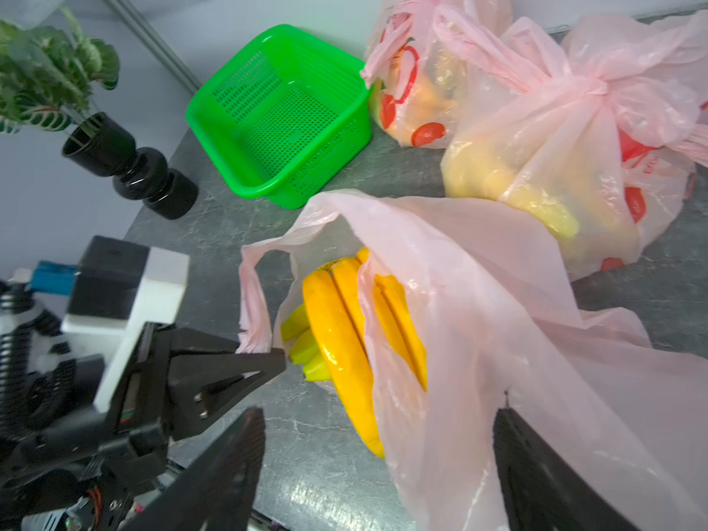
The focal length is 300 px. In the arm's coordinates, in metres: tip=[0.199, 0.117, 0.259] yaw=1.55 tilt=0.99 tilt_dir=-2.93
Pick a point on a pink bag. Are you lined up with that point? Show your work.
Pink bag: pixel (416, 76)
Spot straight below the gripper: (457, 428)
Error right in the picture ~ 0.001 m
Error up in the picture ~ 0.373 m
Picture right, in the arm's axes = (cos(yaw), sin(yaw)) = (cos(1.55), sin(1.55)) = (0.021, 1.000)
Picture up, in the arm's axes = (-sin(yaw), cos(yaw)) = (-1.000, 0.021)
Move = error right * picture right + error up * picture up = 0.001 * (0.021, 1.000) + 0.373 * (-1.000, 0.021) = (-0.373, 0.009) m
Target = tip + move = (0.199, 0.117) + (-0.373, 0.009) = (-0.174, 0.126) m
Distance to move = sqrt((-0.373)**2 + 0.009**2) = 0.373 m
Lined up (within 0.02 m)? 0.373 >= 0.02, so no
